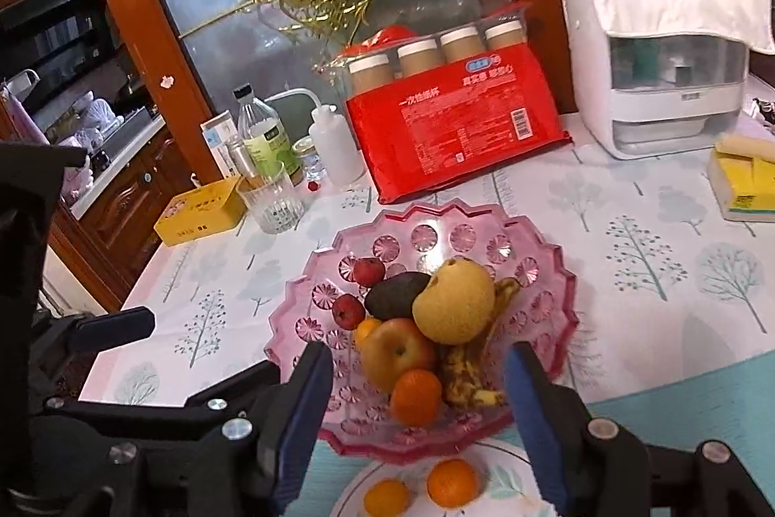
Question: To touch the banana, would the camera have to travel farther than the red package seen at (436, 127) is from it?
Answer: no

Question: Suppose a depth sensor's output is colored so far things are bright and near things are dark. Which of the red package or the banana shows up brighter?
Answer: the red package

